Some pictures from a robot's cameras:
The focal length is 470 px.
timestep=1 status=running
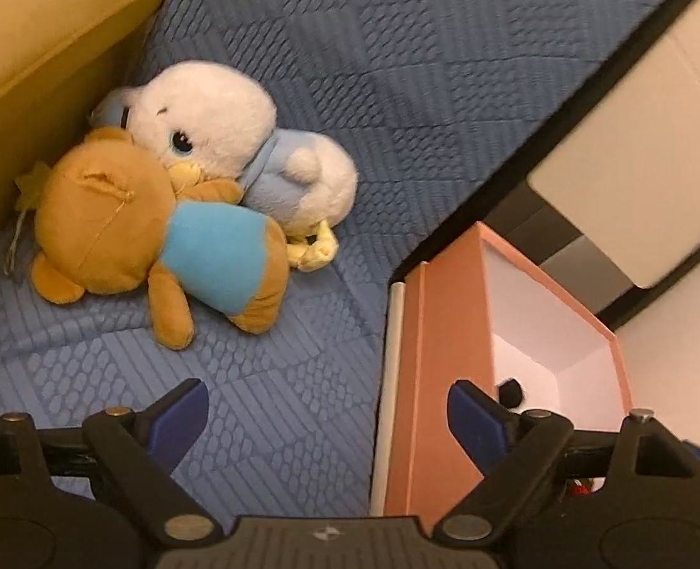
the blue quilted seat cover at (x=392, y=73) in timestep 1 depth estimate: 15.7 in
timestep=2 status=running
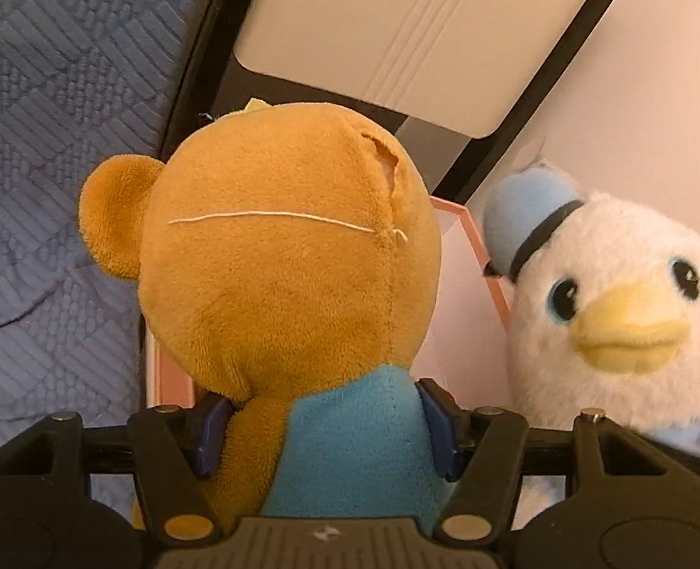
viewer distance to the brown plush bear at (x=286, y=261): 4.4 in
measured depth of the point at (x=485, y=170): 20.3 in
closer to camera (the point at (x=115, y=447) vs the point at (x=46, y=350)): the point at (x=115, y=447)
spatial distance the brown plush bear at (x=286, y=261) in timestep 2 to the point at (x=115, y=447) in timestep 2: 2.3 in
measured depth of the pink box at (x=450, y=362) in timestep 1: 16.5 in
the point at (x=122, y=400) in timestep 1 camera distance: 12.0 in
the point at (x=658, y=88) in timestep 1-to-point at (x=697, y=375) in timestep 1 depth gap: 6.5 in
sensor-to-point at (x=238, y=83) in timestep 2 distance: 14.3 in
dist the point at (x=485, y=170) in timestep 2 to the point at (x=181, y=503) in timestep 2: 20.2 in
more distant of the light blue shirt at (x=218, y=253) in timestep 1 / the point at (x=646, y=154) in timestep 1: the point at (x=646, y=154) in timestep 1
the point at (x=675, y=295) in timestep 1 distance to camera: 25.4 in
